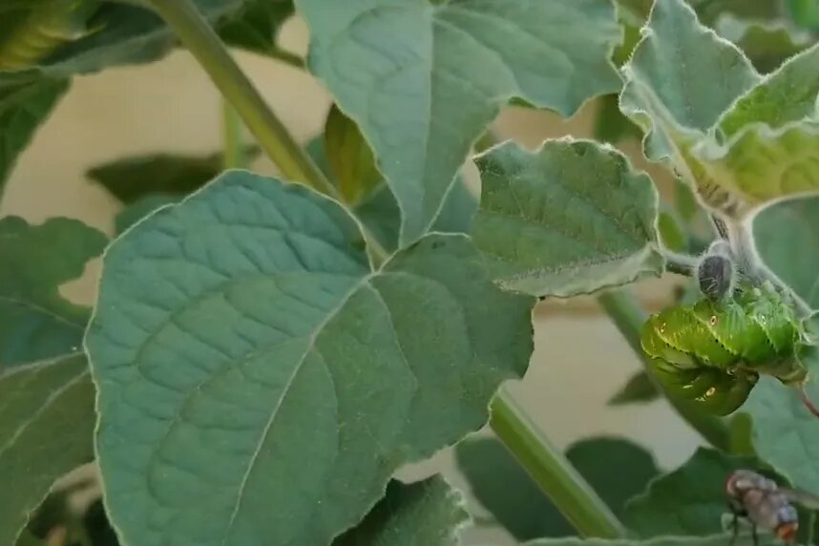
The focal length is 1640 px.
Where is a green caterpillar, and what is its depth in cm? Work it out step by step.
Location: (724, 346)
Opposite edges: (648, 359), (801, 333)
Apparent span = sqrt((801 - 648)**2 + (359 - 333)**2) = 155 px
True span ~ 1.5 cm
Depth = focal length * true span / apparent span = 1640 * 1.5 / 155 = 15.9 cm
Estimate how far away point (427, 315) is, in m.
0.173
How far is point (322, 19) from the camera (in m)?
0.168
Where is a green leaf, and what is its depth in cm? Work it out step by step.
Location: (280, 377)
Opposite edges: (108, 494), (471, 248)
Apparent span = sqrt((471 - 108)**2 + (494 - 248)**2) = 439 px
True span ~ 4.4 cm
Depth = focal length * true span / apparent span = 1640 * 4.4 / 439 = 16.4 cm
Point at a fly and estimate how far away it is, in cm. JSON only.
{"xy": [767, 507], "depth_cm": 15.2}
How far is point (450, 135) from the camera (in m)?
0.165
